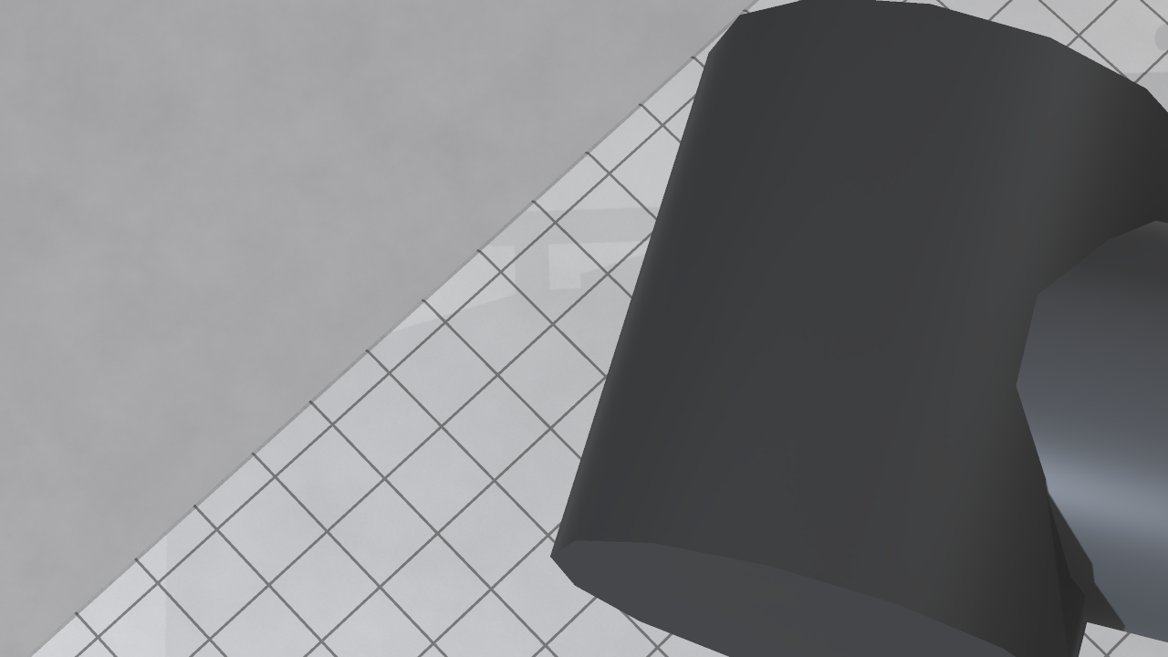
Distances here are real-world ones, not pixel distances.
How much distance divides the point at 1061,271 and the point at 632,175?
0.626 metres

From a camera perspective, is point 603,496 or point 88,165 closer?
point 603,496

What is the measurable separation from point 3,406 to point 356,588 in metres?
0.730

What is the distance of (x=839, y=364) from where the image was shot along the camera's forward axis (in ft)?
1.176

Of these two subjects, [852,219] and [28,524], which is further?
[28,524]

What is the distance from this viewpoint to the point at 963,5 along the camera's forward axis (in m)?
1.012

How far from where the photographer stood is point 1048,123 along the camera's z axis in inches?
14.63

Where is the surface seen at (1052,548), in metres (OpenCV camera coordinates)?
(0.071, 0.033, 0.364)

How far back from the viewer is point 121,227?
64.60 inches

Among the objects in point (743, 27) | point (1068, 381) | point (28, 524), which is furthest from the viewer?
point (28, 524)

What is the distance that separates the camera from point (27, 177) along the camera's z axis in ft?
5.419

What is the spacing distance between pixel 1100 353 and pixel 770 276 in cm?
5.1

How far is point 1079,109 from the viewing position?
374 mm

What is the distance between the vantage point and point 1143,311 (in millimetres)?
362

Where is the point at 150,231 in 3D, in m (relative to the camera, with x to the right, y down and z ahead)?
(-0.296, -0.066, 1.640)

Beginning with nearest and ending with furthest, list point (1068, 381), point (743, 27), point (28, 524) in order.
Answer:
point (1068, 381) → point (743, 27) → point (28, 524)

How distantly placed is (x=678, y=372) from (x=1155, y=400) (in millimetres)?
72

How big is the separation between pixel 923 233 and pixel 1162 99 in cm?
66.7

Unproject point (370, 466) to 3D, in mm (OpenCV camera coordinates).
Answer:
(-84, 55, 954)

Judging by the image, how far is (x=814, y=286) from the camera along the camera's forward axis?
0.364m

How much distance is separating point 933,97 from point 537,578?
59.0 centimetres

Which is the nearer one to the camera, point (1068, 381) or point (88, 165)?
point (1068, 381)

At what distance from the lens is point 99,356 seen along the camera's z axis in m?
1.614
